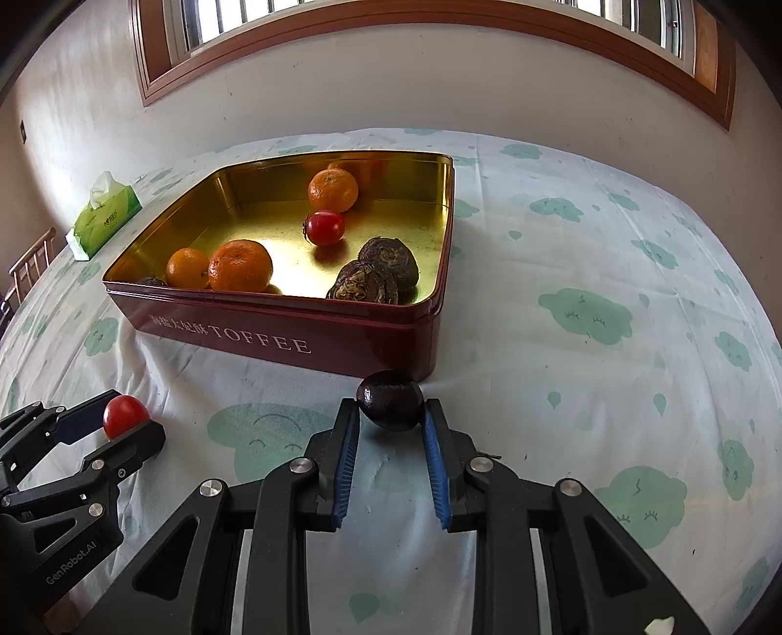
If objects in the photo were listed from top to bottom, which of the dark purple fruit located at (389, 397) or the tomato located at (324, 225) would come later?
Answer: the dark purple fruit
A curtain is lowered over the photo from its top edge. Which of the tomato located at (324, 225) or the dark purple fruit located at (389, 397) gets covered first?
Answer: the tomato
